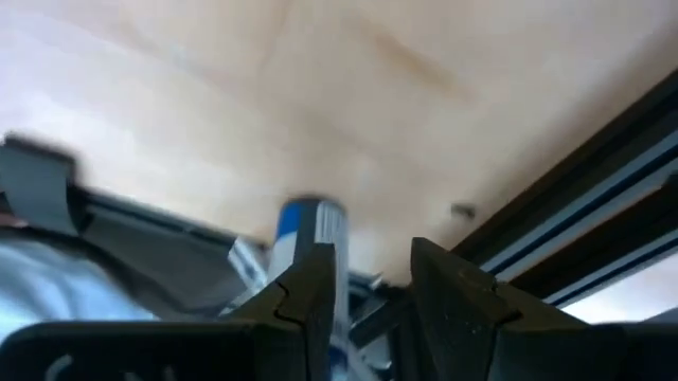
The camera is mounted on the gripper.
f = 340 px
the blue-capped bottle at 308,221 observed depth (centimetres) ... 15.2
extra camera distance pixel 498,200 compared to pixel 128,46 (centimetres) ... 5.3
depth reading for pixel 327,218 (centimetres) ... 15.6
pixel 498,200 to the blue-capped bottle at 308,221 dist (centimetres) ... 9.3
